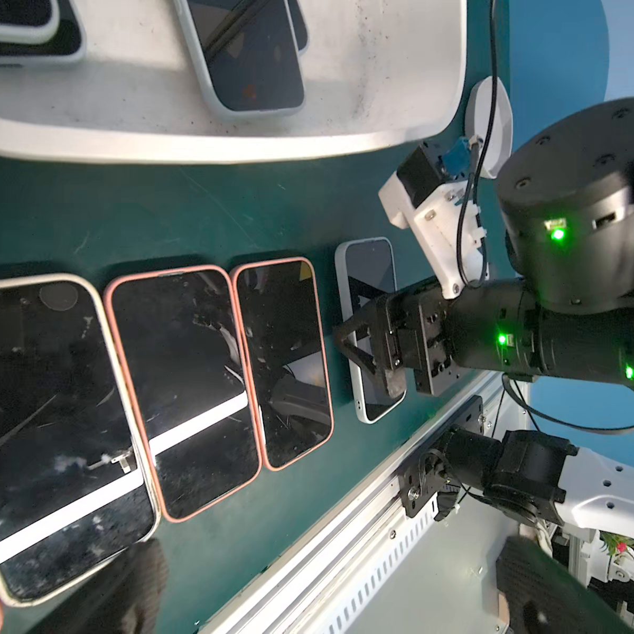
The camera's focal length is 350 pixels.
Q1. the depth at the pink phone near x=275, y=285?
1. 265 mm
2. 154 mm
3. 89 mm
A1. 1. 265 mm

Q2. Estimate the actual length of the pink phone near x=275, y=285.
1. 154 mm
2. 279 mm
3. 508 mm
4. 922 mm
A2. 1. 154 mm

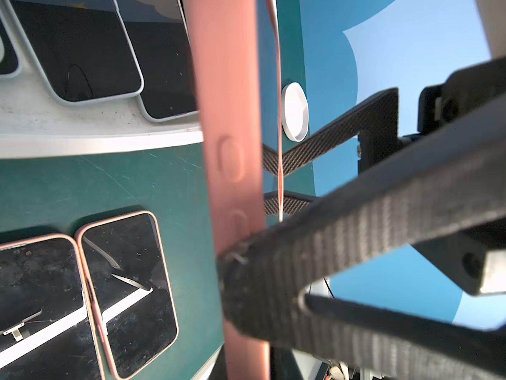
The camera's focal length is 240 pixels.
Q3. the depth at the phone near x=120, y=244?
1. 231 mm
2. 682 mm
3. 397 mm
A3. 1. 231 mm

Q4. Estimate the actual length of the phone near x=120, y=244.
1. 309 mm
2. 155 mm
3. 615 mm
4. 1225 mm
A4. 2. 155 mm

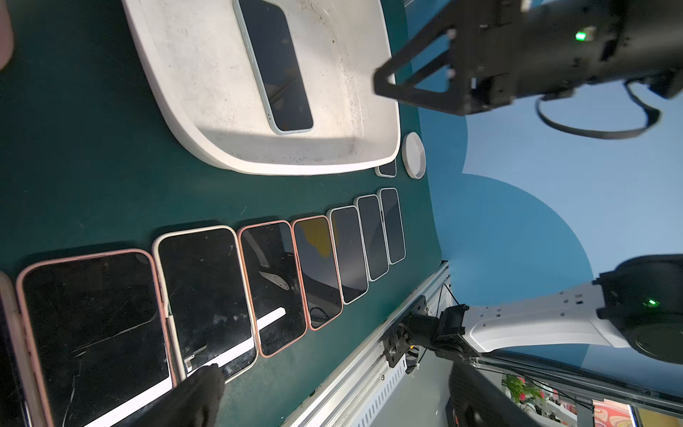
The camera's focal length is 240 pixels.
Q5. the depth at the top phone near x=197, y=257?
1. 162 mm
2. 235 mm
A5. 2. 235 mm

Q6. Estimate the actual length of the top phone near x=197, y=257.
1. 71 mm
2. 135 mm
3. 37 mm
4. 258 mm
A6. 2. 135 mm

